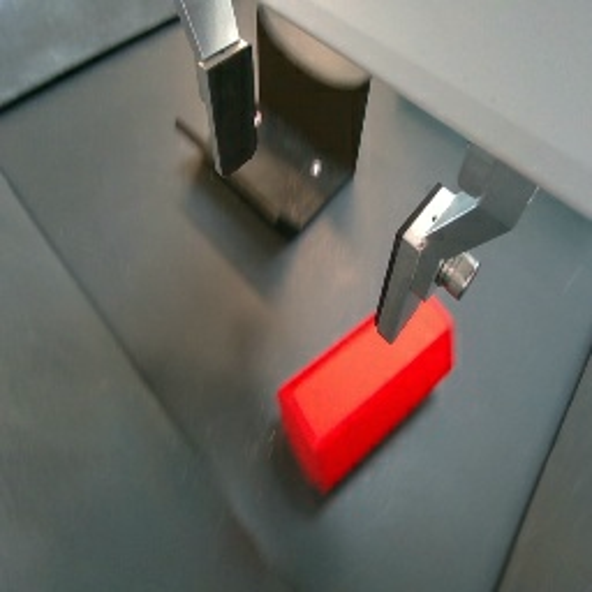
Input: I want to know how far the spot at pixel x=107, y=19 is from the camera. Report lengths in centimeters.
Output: Looks like 39.8 centimeters.
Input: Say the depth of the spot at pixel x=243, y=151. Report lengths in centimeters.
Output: Looks like 17.3 centimeters.
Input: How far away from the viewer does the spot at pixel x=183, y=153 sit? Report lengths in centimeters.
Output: I'd say 33.7 centimeters.
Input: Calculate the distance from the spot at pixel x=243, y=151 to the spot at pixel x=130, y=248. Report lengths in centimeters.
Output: 15.6 centimeters or so.
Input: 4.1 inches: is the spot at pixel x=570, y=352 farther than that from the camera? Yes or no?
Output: yes
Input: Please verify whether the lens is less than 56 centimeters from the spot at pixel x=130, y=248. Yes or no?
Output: yes
